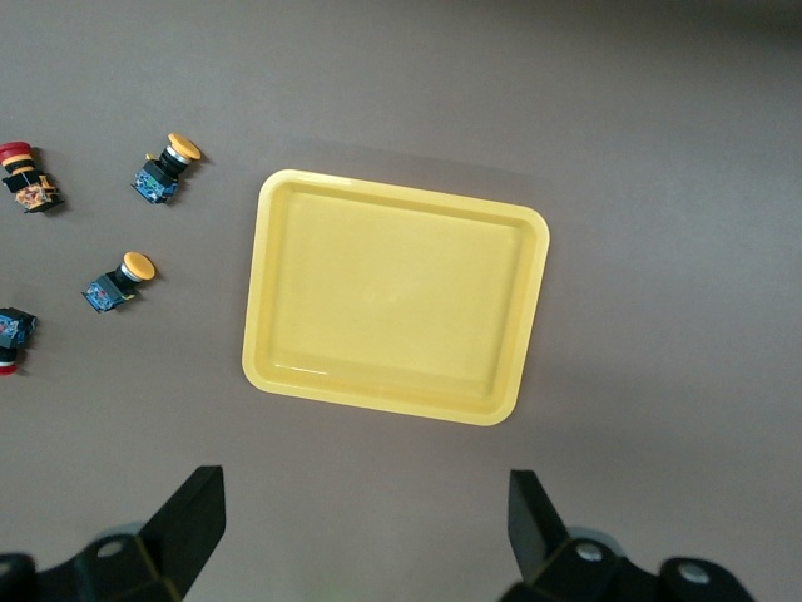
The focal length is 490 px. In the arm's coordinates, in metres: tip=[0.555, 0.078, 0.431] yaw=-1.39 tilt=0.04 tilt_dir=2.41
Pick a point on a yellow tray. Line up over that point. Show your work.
Yellow tray: at (395, 296)
Going straight down, the gripper lands at: (402, 302)
Offset right in the image ~ -0.009 m
Offset up in the image ~ 0.007 m
Image right, in the arm's axes = (cos(yaw), sin(yaw)) = (cos(-1.39), sin(-1.39)) = (0.180, -0.984)
Image up, in the arm's axes = (-sin(yaw), cos(yaw)) = (0.984, 0.180)
Move = offset right * image right + offset up * image up = -0.009 * (0.180, -0.984) + 0.007 * (0.984, 0.180) = (0.005, 0.010) m
Goal = tip + move = (0.555, 0.078) + (0.005, 0.010) = (0.560, 0.088) m
Length of the move = sqrt(0.005**2 + 0.010**2) = 0.011 m
Lined up before moving (within 0.02 m)? 0.011 < 0.02, so yes
